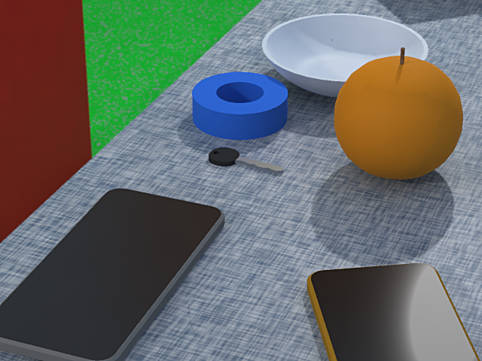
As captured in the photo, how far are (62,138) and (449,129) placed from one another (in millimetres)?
1739

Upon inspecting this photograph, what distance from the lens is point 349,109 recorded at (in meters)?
0.79

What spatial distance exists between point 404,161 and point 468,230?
0.06 metres

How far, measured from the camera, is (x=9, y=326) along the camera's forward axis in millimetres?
670

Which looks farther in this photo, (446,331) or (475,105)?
(475,105)

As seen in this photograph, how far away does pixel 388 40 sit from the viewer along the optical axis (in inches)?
37.82

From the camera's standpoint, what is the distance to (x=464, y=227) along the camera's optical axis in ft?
2.52

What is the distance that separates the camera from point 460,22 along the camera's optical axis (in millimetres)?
1031

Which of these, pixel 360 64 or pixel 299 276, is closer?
pixel 299 276

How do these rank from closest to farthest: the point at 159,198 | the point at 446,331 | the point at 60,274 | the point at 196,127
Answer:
1. the point at 446,331
2. the point at 60,274
3. the point at 159,198
4. the point at 196,127

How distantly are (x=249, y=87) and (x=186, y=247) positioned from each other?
19.3cm

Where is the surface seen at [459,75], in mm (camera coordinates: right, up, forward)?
(157, 76, 948)

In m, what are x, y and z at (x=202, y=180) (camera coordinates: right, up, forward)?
(-0.024, 0.000, 0.816)

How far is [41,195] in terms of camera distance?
7.970 feet

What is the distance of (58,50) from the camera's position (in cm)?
237.8

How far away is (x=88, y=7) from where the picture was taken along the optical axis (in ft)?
10.75

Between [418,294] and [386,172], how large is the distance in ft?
0.39

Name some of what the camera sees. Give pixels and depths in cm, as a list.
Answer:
- bowl [336,48]: 96.9 cm
